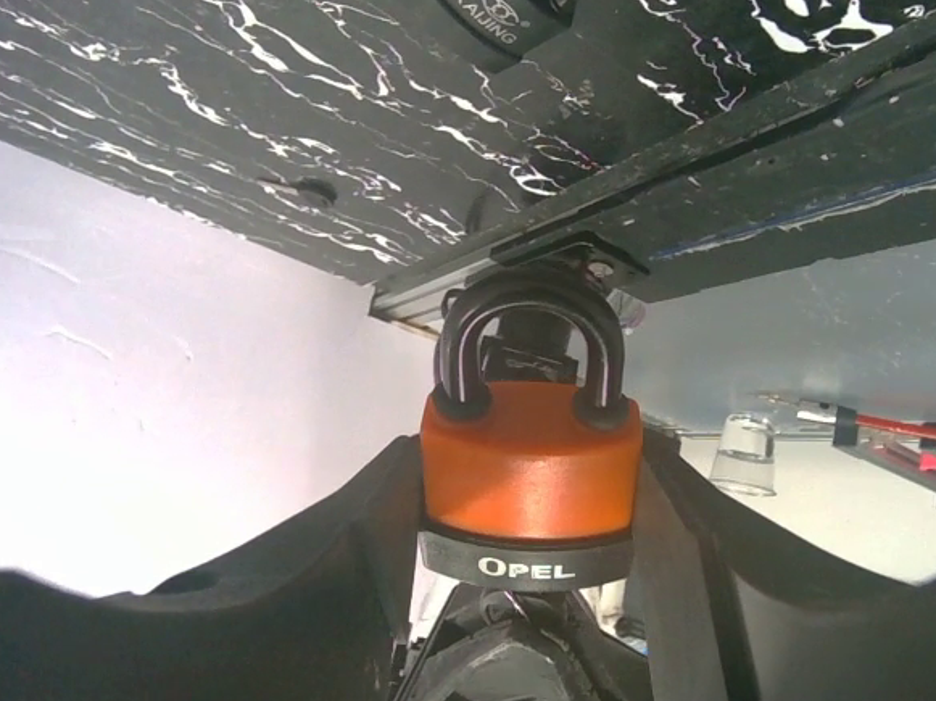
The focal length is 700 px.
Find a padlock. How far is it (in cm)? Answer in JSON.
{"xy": [532, 443], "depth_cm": 13.0}
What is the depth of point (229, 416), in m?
0.75
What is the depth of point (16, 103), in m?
0.52
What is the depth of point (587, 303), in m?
0.12
